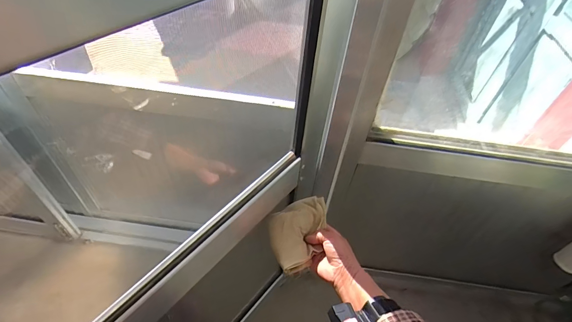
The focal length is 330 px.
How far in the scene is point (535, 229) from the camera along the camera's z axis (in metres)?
0.781

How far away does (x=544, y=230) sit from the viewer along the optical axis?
2.546 feet

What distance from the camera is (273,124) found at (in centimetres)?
121.1

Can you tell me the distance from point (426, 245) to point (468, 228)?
0.164 meters

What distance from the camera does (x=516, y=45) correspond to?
1.577m

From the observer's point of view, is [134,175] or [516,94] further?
[516,94]

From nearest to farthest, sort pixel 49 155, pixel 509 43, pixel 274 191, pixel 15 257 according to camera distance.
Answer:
pixel 274 191, pixel 49 155, pixel 15 257, pixel 509 43

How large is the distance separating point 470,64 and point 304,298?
1705 mm

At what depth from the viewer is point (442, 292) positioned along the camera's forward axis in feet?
3.727

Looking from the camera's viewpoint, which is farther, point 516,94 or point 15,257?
point 516,94

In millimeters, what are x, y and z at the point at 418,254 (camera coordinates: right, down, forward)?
(427, 301, 1059)

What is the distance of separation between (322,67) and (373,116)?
0.572 feet

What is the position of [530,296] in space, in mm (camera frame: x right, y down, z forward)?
(702, 391, 947)

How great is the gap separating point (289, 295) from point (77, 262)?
697 millimetres

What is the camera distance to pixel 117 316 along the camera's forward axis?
0.395m

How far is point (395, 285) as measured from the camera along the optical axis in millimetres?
1212

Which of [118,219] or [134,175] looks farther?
[118,219]

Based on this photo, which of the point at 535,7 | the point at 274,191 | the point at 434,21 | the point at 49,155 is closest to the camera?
the point at 274,191

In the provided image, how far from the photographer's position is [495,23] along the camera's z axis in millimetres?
1743

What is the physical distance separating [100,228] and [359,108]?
0.988 meters

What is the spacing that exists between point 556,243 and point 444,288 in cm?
42.6

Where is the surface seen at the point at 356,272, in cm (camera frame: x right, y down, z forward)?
(11.4, 17.9, 53.0)

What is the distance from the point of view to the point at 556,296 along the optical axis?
877 mm
